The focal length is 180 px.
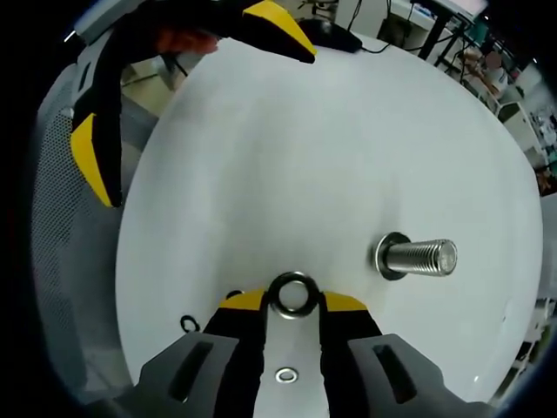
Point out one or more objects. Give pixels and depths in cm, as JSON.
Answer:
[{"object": "large bolt", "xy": [417, 258], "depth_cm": 7.8}]

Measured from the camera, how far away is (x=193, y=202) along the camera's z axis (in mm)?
136

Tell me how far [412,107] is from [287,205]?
19.6 centimetres

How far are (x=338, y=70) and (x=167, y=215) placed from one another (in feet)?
0.80

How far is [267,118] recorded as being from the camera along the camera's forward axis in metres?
0.15

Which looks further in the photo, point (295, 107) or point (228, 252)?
point (295, 107)

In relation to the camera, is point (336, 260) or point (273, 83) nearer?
point (336, 260)

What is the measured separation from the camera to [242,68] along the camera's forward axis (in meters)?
0.17

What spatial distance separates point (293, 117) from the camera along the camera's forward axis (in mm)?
150

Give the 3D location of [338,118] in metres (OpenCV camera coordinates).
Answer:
(0.050, -0.087, 0.150)

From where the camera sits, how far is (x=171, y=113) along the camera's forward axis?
0.516 ft

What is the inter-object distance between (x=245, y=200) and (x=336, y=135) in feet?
0.31

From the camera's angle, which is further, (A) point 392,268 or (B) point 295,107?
(B) point 295,107

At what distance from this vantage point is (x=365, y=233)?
13.0 cm

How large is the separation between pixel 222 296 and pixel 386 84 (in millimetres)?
287

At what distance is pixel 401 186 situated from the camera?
13.7cm

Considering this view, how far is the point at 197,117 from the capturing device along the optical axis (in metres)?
0.15

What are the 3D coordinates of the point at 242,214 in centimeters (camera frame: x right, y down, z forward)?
(-3.1, 0.1, 13.4)
